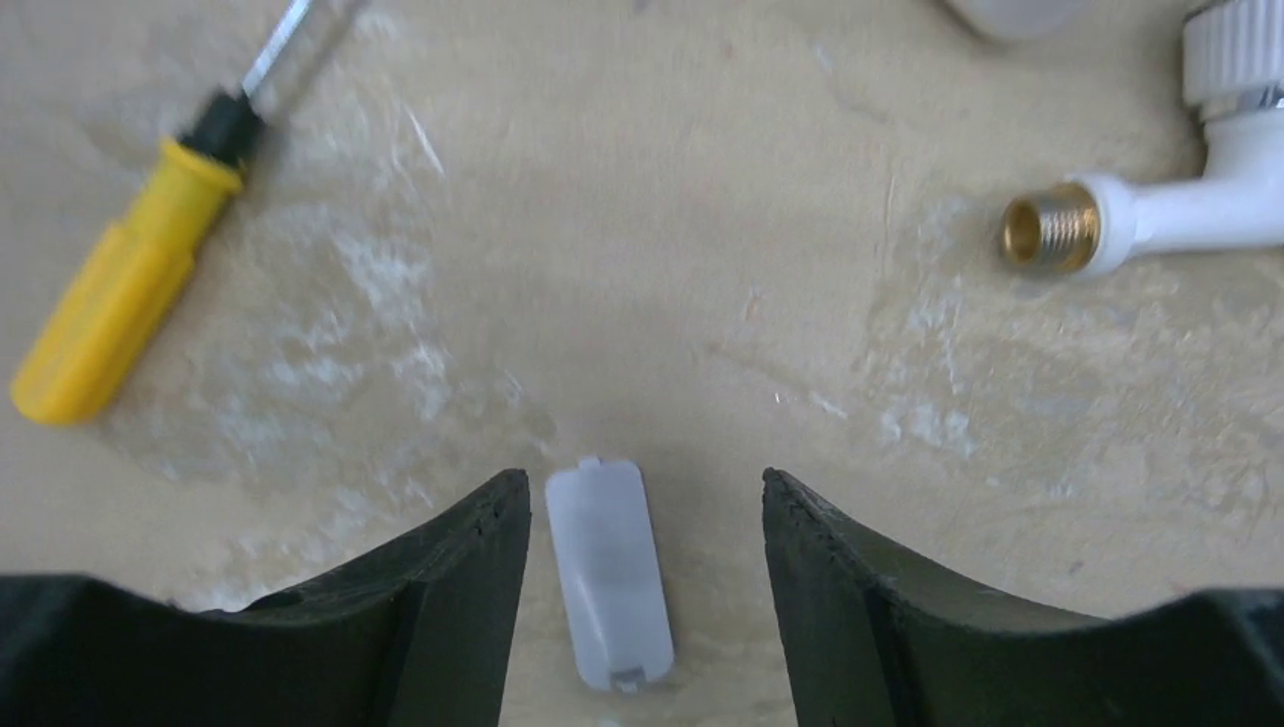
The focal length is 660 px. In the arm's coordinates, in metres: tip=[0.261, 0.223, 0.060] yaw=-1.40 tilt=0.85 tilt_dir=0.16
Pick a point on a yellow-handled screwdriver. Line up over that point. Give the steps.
Yellow-handled screwdriver: at (118, 299)
Where the gripper would land: (646, 469)
Error right in the picture: about -0.133 m
Error up in the picture: about 0.045 m
Picture right, in the arm's axes = (cos(yaw), sin(yaw)) = (cos(-1.40), sin(-1.40)) = (0.170, -0.985)
Picture up, in the arm's axes = (-sin(yaw), cos(yaw)) = (0.985, 0.170)
Move = error right * picture right + error up * picture up = -0.133 * (0.170, -0.985) + 0.045 * (0.985, 0.170) = (0.022, 0.139) m
Goal = tip + move = (0.261, 0.223) + (0.022, 0.139) = (0.283, 0.362) m
Length of the move = sqrt(0.022^2 + 0.139^2) = 0.141 m
Lined up already (within 0.02 m)? 0.141 >= 0.02, so no
